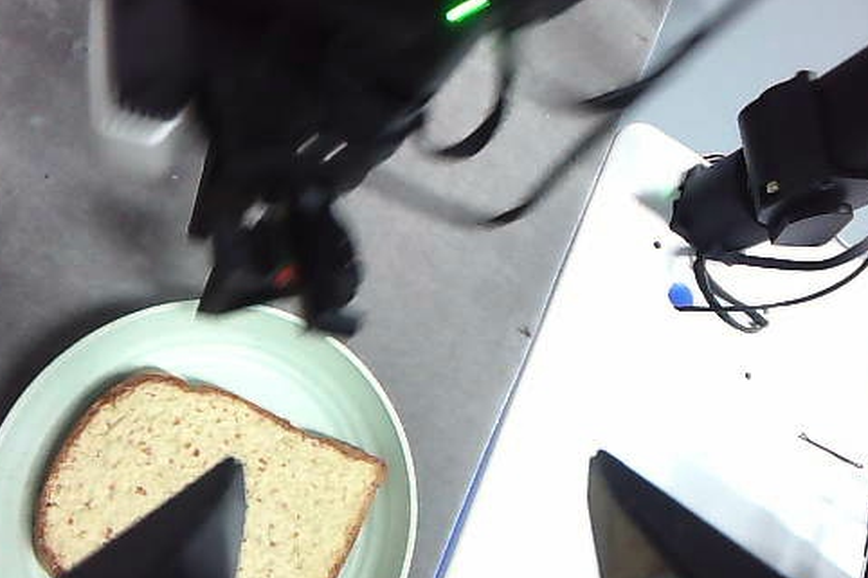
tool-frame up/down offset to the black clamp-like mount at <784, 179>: Down: 34 mm.
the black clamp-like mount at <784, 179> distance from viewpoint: 446 mm.
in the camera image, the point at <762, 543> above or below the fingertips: Below.
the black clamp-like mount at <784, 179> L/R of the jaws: Right.
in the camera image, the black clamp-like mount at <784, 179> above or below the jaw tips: Above.
